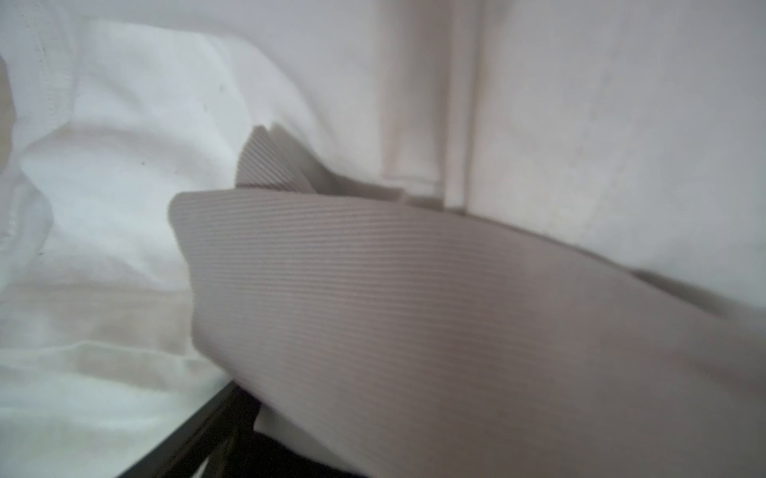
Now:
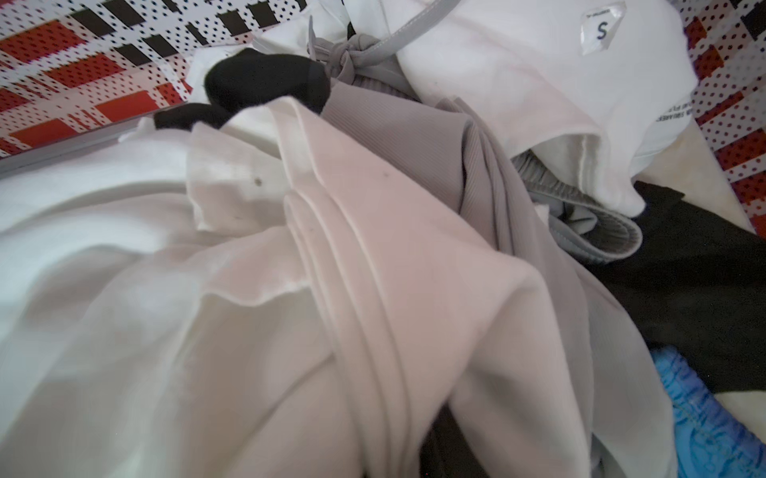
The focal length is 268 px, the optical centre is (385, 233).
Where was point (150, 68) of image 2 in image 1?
out of view
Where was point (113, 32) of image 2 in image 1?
out of view
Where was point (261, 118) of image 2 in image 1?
moved
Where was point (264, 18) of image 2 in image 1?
out of view
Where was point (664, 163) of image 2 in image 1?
out of view
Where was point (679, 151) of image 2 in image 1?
out of view
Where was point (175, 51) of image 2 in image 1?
out of view
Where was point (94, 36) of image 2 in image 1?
out of view
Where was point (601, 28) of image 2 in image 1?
out of view
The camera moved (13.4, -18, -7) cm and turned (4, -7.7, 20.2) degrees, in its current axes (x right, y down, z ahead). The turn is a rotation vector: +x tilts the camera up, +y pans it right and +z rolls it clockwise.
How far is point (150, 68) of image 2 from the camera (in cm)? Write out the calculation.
Match in image 1: out of view, so can't triangulate
Depth ≈ 28.7 cm
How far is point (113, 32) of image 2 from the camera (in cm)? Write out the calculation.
Match in image 1: out of view, so can't triangulate
Depth ≈ 24.7 cm
